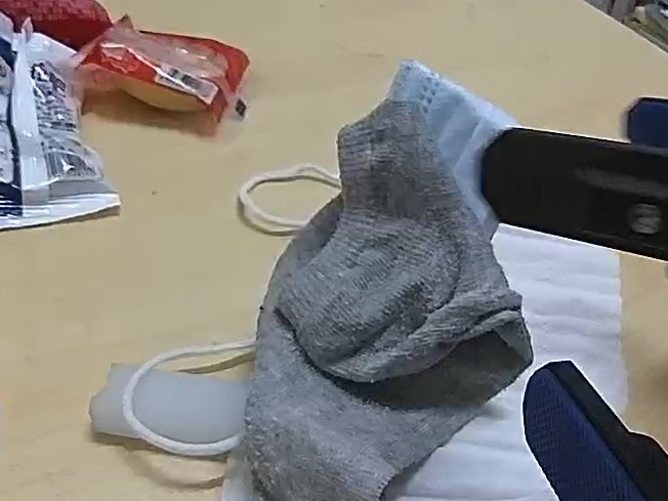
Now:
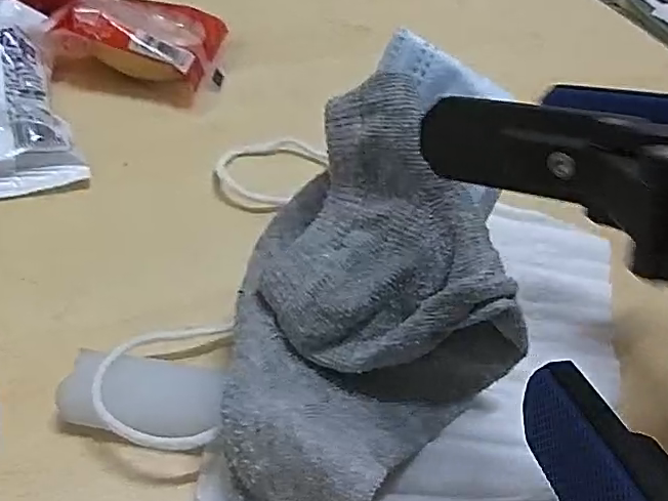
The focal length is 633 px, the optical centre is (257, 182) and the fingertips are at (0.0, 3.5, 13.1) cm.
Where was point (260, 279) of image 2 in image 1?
[279, 297]
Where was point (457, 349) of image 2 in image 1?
[464, 359]
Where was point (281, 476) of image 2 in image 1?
[297, 477]
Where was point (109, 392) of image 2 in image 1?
[139, 404]
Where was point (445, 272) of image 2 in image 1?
[451, 286]
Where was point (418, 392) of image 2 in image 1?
[428, 401]
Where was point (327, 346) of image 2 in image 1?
[342, 357]
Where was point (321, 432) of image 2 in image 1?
[333, 435]
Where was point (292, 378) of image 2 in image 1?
[309, 388]
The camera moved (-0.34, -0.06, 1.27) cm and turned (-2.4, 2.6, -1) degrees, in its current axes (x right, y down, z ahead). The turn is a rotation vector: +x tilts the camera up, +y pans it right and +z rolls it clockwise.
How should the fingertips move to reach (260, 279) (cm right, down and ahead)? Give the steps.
Same point in image 1: (279, 297)
Lens distortion: small
Corrected for the turn = (279, 297) rotated by (2.4, -2.6, 1) degrees = (248, 270)
Shift in x = 248 − 260 = -12 px
Pixels from centre = 248 − 257 = -9 px
Depth = (focal length × move right − pixels from centre × move ahead) / shift = (633 × (-0.34) − (-9) × 1.27) / (-12) = (-215.22 − (-11.43)) / (-12) = -203.79 / (-12) = 17.0 cm
Right of the camera = (x − centre x) × depth / focal length = (260 − 257) × 17.0 / 633 = 0.1 cm
Down from the camera = (y − centre y) × depth / focal length = (279 − 182) × 17.0 / 633 = 2.6 cm
From the fingertips = (right, down, depth) − fingertips = (0.1, 2.6, 17.0) − (0.0, 3.5, 13.1) = (0.1, -0.9, 3.9) cm
Is that point where the fingertips would close? no
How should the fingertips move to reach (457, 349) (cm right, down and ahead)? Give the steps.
Same point in image 1: (464, 359)
Lens distortion: large, but it has little effect on this depth
Corrected for the turn = (464, 359) rotated by (2.4, -2.6, 1) degrees = (428, 332)
Shift in x = 428 − 457 = -29 px
Pixels from centre = 428 − 257 = 171 px
Depth = (focal length × move right − pixels from centre × move ahead) / shift = (633 × (-0.34) − 171 × 1.27) / (-29) = (-215.22 − 217.17) / (-29) = -432.39 / (-29) = 14.9 cm
Right of the camera ≈ 5.0 cm
Down from the camera ≈ 4.2 cm
From the fingertips = (right, down, depth) − fingertips = (5.0, 4.2, 14.9) − (0.0, 3.5, 13.1) = (5.0, 0.7, 1.8) cm
Is that point where the fingertips would close? no
